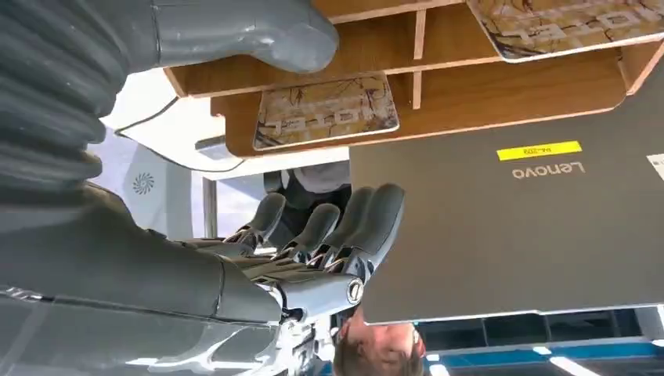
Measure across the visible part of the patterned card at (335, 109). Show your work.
Actual span: about 5.5 cm
Endpoints: (256, 121), (393, 101)
Span in pixels = sqrt((393 - 256)^2 + (121 - 101)^2) = 138 px
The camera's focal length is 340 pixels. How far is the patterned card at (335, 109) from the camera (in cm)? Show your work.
Distance = focal length * actual span / span in pixels = 340 * 5.5 / 138 = 13.6 cm
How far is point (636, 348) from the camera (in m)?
4.717
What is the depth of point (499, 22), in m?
0.111
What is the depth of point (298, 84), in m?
0.149
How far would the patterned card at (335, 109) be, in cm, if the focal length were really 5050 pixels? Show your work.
Distance = focal length * actual span / span in pixels = 5050 * 5.5 / 138 = 201.3 cm
